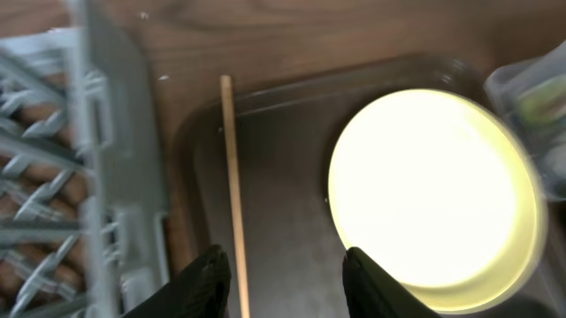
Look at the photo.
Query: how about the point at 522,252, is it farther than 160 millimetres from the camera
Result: yep
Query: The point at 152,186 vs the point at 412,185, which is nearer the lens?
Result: the point at 152,186
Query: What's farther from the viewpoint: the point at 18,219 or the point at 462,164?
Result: the point at 462,164
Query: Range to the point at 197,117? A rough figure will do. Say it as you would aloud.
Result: two hundred fifty-three millimetres
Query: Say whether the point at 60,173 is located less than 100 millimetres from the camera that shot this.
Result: nope
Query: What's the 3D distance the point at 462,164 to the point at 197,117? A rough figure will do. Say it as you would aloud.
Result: two hundred forty-four millimetres
